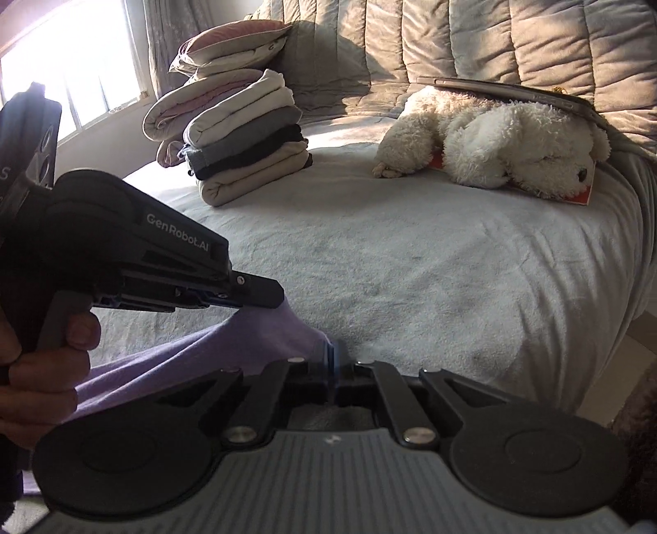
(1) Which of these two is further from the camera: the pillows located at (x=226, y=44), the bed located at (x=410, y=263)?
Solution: the pillows
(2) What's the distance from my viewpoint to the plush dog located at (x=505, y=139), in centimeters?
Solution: 23.7 cm
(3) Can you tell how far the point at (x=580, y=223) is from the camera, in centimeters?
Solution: 20.8 cm
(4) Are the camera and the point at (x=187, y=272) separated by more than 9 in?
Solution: nope
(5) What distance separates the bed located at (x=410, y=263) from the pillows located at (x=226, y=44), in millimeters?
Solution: 1123 mm
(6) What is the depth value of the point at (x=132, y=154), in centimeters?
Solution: 203.2 cm
